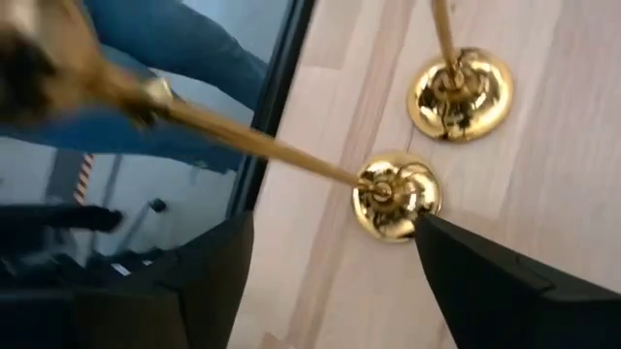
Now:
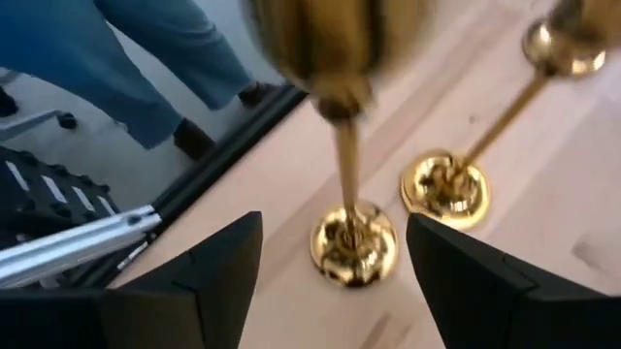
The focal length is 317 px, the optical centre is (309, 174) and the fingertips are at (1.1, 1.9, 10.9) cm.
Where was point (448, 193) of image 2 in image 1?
[460, 98]
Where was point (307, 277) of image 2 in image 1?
[366, 249]
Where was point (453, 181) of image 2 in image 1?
[456, 86]
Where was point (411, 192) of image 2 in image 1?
[423, 119]
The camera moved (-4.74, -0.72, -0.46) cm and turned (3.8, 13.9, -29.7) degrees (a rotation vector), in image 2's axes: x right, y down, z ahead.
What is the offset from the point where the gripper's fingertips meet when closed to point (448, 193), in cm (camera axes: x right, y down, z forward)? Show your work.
Same point in image 1: (460, 98)
Lens distortion: small
Corrected for the turn = (460, 98) rotated by (-3.8, -13.9, 29.7) degrees = (387, 183)
Parallax in x = 387 - 448 = -61 px
Pixels from centre = 387 - 309 = 78 px
Depth = (focal length * move right - pixels from centre * move ahead) / parallax = (317 * (-4.74) - 78 * (-0.46)) / (-61) = (-1502.58 - (-35.88)) / (-61) = -1466.7 / (-61) = 24.0 cm
Right of the camera = (x - centre x) * depth / focal length = (448 - 309) * 24.0 / 317 = 10.5 cm
Down from the camera = (y - centre y) * depth / focal length = (193 - 174) * 24.0 / 317 = 1.4 cm
From the fingertips = (right, down, depth) - fingertips = (10.5, 1.4, 24.0) - (1.1, 1.9, 10.9) = (9.4, -0.5, 13.1) cm
Is that point where the fingertips would close? no
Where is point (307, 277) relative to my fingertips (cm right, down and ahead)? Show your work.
Same point in image 1: (366, 249)
Lens distortion: small
Corrected for the turn = (366, 249) rotated by (-3.8, -13.9, 29.7) degrees = (241, 270)
Parallax in x = 241 - 307 = -66 px
Pixels from centre = 241 - 309 = -68 px
Depth = (focal length * move right - pixels from centre * move ahead) / parallax = (317 * (-4.74) - (-68) * (-0.46)) / (-66) = (-1502.58 - 31.28) / (-66) = -1533.86 / (-66) = 23.2 cm
Right of the camera = (x - centre x) * depth / focal length = (307 - 309) * 23.2 / 317 = -0.1 cm
Down from the camera = (y - centre y) * depth / focal length = (277 - 174) * 23.2 / 317 = 7.5 cm
From the fingertips = (right, down, depth) - fingertips = (-0.1, 7.5, 23.2) - (1.1, 1.9, 10.9) = (-1.2, 5.6, 12.3) cm
Is that point where the fingertips would close? no
